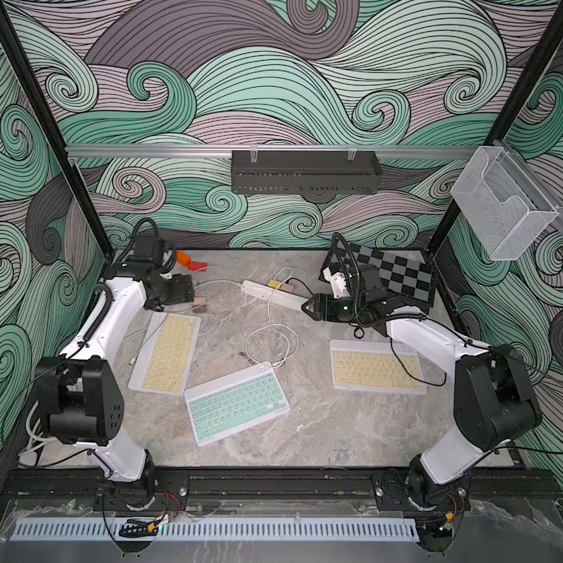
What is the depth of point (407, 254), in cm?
123.4
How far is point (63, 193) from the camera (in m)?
1.012
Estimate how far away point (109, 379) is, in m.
0.463
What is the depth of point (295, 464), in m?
0.791
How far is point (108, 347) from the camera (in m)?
0.496
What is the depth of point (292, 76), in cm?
83.9
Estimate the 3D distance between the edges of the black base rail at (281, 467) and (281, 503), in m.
0.068
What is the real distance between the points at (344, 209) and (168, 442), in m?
0.879
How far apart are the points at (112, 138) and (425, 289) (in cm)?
103.7
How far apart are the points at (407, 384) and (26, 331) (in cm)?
98.4
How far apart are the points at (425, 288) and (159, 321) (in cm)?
83.3
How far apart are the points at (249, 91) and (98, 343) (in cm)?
71.6
